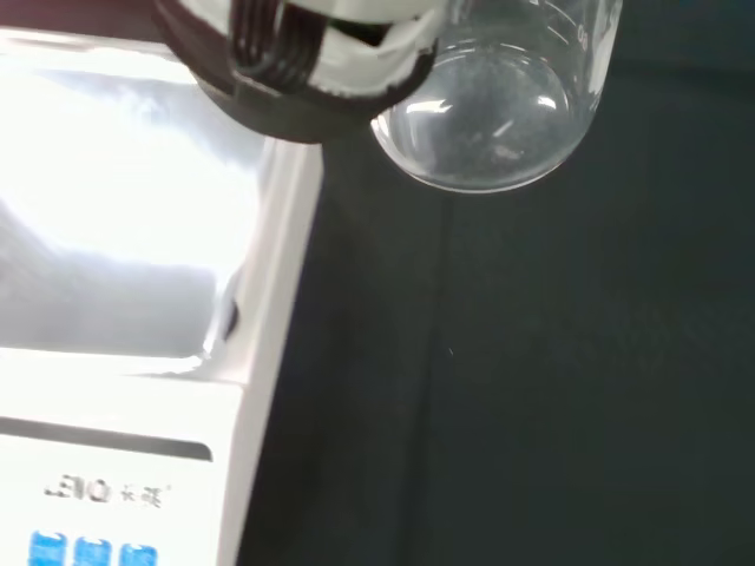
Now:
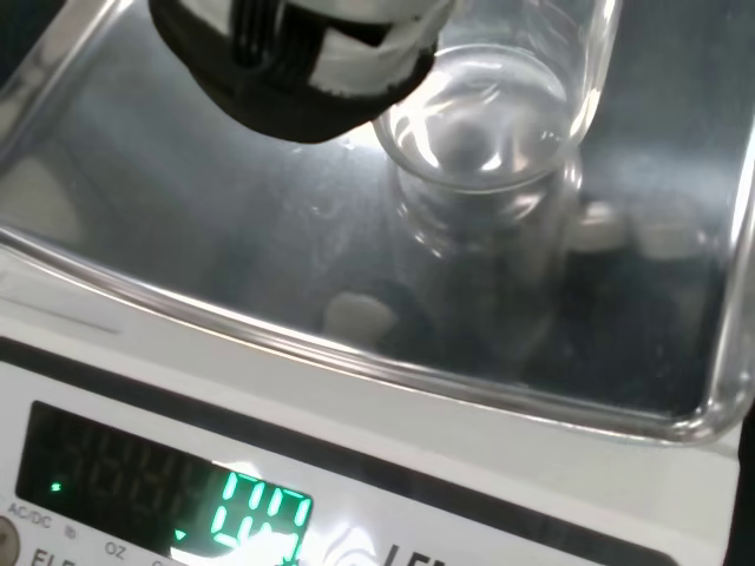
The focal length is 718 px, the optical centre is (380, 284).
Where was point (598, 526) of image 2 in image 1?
[159, 436]
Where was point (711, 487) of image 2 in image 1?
[219, 404]
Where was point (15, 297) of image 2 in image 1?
out of view
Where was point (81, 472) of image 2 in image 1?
out of view
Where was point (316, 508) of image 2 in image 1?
out of view
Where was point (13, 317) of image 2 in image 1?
out of view
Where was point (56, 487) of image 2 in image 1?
out of view
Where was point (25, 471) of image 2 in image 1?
out of view
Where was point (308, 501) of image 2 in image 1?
out of view
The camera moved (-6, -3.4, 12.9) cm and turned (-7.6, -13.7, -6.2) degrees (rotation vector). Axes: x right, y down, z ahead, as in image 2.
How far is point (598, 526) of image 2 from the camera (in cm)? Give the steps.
In image 1: (159, 436)
Lens distortion: small
Without the rotation = (159, 436) rotated by (7.6, 13.7, 6.2) degrees = (330, 320)
Disparity in x = 330 - 598 = -268 px
Pixels from centre = 330 - 380 = -50 px
Depth = (focal length * move right - pixels from centre * move ahead) / disparity = (718 * (-6) - (-50) * 12.9) / (-268) = (-4308 - (-645)) / (-268) = -3663 / (-268) = 13.7 cm
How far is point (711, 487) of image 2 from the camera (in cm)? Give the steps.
In image 1: (219, 404)
Lens distortion: small
Without the rotation = (219, 404) rotated by (7.6, 13.7, 6.2) degrees = (388, 297)
Disparity in x = 388 - 711 = -323 px
Pixels from centre = 388 - 380 = 8 px
Depth = (focal length * move right - pixels from centre * move ahead) / disparity = (718 * (-6) - 8 * 12.9) / (-323) = (-4308 - 103.2) / (-323) = -4411.2 / (-323) = 13.7 cm
